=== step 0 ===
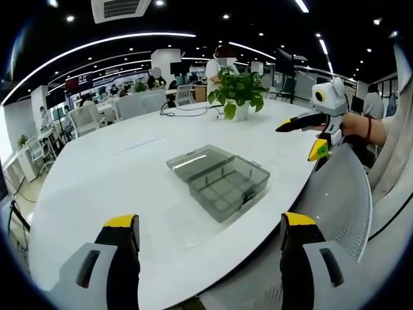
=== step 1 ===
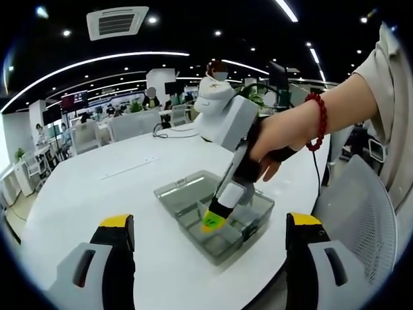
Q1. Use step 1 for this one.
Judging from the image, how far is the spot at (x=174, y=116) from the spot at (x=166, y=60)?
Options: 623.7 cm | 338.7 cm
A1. 338.7 cm

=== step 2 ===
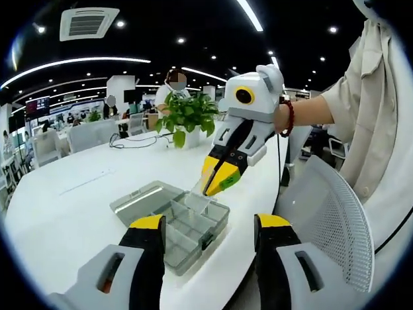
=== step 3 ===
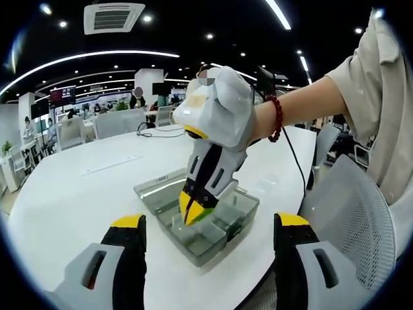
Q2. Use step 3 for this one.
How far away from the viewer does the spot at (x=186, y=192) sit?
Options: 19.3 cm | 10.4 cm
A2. 19.3 cm

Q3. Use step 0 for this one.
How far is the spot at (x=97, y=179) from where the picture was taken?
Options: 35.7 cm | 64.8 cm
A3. 35.7 cm

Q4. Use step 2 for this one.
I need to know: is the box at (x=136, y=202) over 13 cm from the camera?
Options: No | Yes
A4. Yes

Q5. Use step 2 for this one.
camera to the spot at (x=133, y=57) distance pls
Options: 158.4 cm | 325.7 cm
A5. 325.7 cm

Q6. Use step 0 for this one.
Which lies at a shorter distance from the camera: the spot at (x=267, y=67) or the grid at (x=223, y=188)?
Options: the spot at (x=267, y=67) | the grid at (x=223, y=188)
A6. the grid at (x=223, y=188)

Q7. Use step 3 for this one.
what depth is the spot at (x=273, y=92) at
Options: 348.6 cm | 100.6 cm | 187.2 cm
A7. 187.2 cm

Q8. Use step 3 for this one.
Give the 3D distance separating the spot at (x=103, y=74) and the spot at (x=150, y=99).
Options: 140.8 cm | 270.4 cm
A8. 270.4 cm

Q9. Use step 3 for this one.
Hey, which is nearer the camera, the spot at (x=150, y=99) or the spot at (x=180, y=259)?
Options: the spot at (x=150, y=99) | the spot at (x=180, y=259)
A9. the spot at (x=180, y=259)

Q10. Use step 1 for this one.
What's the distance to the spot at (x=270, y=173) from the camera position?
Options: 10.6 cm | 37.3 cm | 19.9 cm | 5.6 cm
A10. 19.9 cm

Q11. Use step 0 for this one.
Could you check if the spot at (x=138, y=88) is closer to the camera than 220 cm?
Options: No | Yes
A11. No

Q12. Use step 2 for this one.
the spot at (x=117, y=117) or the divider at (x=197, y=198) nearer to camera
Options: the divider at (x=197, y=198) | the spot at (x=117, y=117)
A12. the divider at (x=197, y=198)

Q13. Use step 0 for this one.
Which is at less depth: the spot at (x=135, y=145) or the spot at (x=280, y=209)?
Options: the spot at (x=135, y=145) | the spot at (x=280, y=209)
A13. the spot at (x=280, y=209)

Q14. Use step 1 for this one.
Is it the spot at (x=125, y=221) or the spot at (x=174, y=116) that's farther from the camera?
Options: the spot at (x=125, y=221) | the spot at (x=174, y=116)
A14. the spot at (x=174, y=116)

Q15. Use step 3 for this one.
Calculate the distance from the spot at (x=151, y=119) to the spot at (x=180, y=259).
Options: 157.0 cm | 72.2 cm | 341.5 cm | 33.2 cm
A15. 341.5 cm

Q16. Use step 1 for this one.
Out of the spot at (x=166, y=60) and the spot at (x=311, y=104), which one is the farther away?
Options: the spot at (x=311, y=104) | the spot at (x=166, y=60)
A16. the spot at (x=166, y=60)

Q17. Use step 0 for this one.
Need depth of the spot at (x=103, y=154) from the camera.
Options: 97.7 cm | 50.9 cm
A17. 50.9 cm

